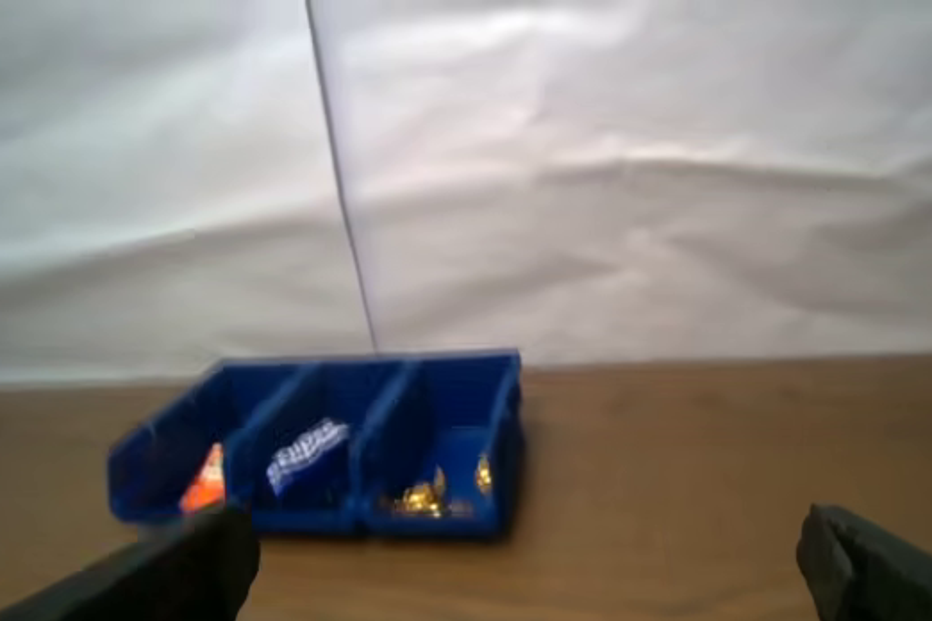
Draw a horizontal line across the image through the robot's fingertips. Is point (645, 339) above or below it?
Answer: In the image, point (645, 339) is above the robot's fingertips.
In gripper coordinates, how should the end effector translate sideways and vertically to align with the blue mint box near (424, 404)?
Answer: The sideways and vertical offset from the gripper's axis to the blue mint box near (424, 404) is 0.105 metres left and 0.233 metres down.
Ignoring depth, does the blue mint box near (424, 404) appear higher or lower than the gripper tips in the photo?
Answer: In the photo, the blue mint box near (424, 404) appears higher than the gripper tips.
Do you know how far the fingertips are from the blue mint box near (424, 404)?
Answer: About 0.433 metres from the blue mint box near (424, 404).
